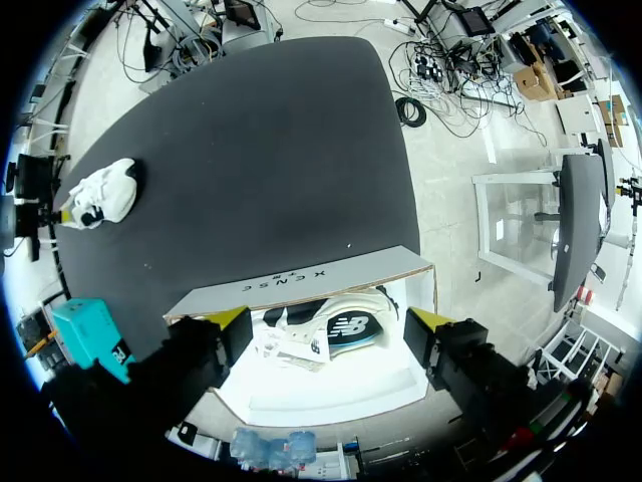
Seen from the camera, pixel (434, 399) lies at a depth of 1472 mm.
Seen from the camera, pixel (375, 335) lies at a depth of 257 mm.
Seen from the camera, pixel (301, 326) lies at a depth of 242 mm.
Seen from the camera, pixel (222, 359) lies at a depth of 69 mm.
Seen from the camera, pixel (441, 79) lies at a depth of 920 mm.
Seen from the camera, pixel (462, 222) lies at a depth of 1137 mm.
In this image, the depth of pixel (168, 157) is roughly 276 mm.
